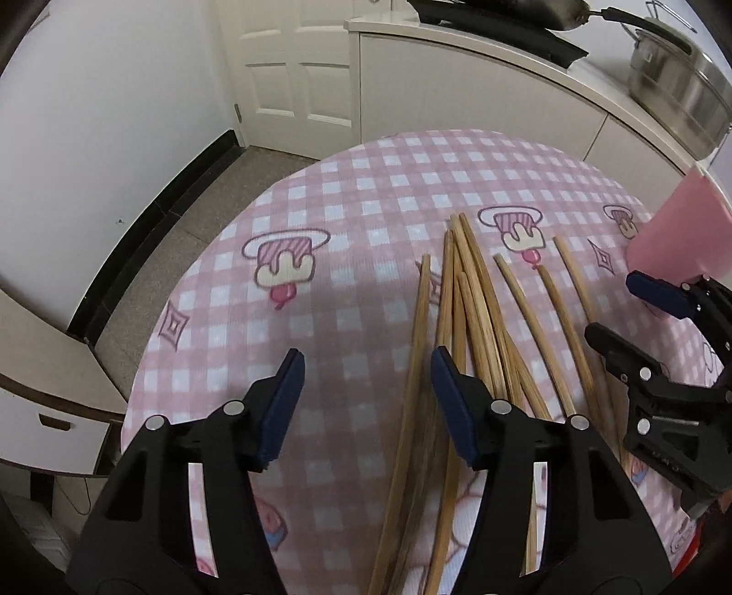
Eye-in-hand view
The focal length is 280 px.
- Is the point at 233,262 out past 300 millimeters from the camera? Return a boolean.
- False
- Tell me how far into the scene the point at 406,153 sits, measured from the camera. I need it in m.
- 0.205 meters or so.
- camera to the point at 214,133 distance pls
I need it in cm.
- I'd estimate 118.9 centimeters.
